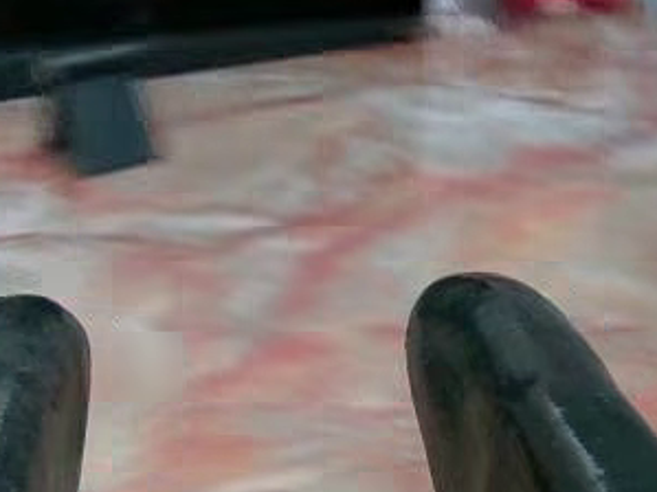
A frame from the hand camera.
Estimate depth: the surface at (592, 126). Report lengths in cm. roughly 70.5 centimetres
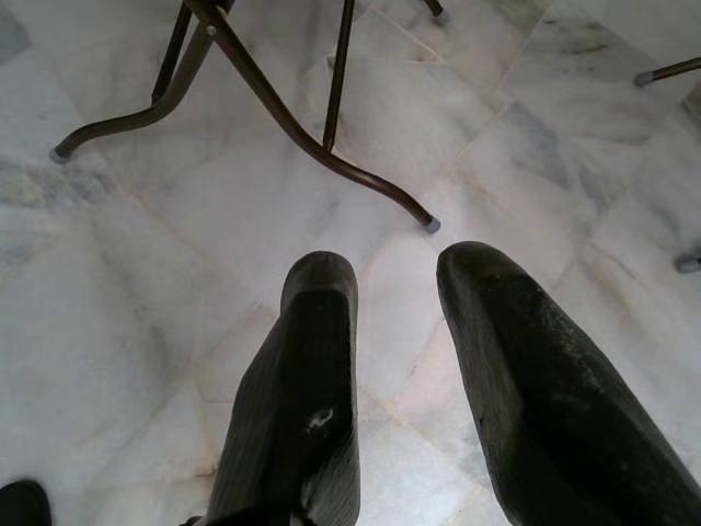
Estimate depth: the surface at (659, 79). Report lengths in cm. roughly 92.4 centimetres
